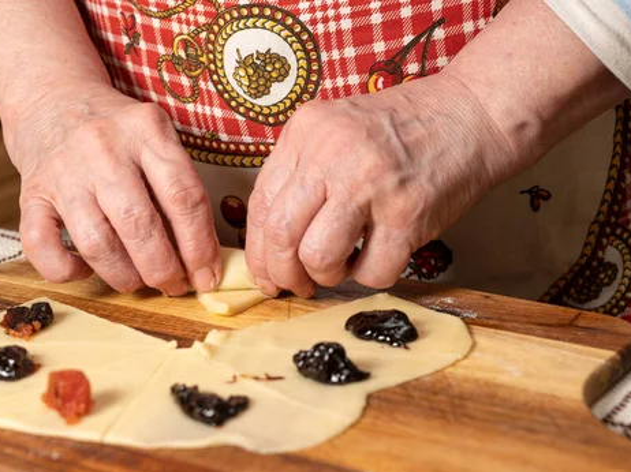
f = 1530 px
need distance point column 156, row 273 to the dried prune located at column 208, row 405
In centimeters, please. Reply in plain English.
About 16.7 cm.
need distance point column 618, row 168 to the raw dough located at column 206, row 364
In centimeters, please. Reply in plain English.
About 35.9 cm.
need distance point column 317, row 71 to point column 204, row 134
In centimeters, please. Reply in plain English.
About 10.3 cm.
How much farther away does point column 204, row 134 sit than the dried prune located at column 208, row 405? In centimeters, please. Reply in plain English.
Just about 23.9 cm.
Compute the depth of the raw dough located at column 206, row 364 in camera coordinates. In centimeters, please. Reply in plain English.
Depth: 89.3 cm.
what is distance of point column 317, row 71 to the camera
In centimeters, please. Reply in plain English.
101.1 cm or so.
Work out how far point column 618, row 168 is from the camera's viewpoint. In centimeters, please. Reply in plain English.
Roughly 107.5 cm from the viewpoint.
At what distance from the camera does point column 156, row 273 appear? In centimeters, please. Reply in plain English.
97.3 cm or so.
